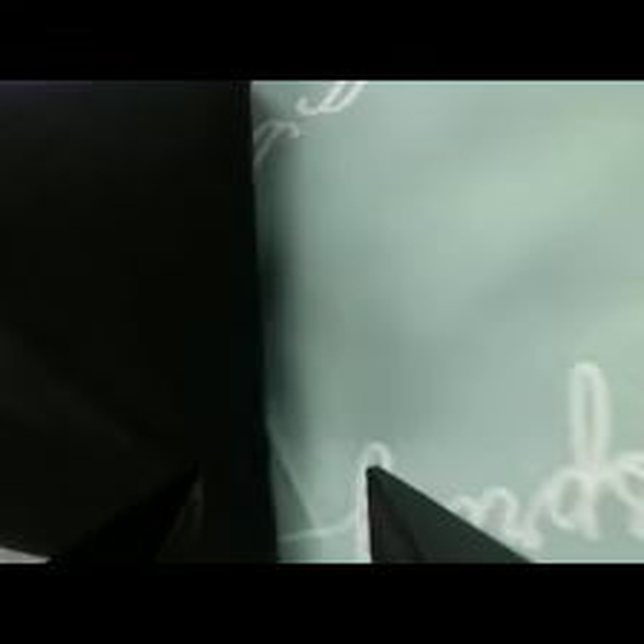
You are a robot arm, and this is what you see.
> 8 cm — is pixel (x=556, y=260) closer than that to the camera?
nope
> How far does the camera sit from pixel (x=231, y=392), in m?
Close to 0.22 m.
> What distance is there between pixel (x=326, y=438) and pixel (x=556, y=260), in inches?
About 4 in.
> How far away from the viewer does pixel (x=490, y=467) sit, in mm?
It's roughly 189 mm from the lens.
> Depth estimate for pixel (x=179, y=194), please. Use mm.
About 206 mm from the camera.
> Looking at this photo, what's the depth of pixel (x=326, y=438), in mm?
The camera is 217 mm from pixel (x=326, y=438).
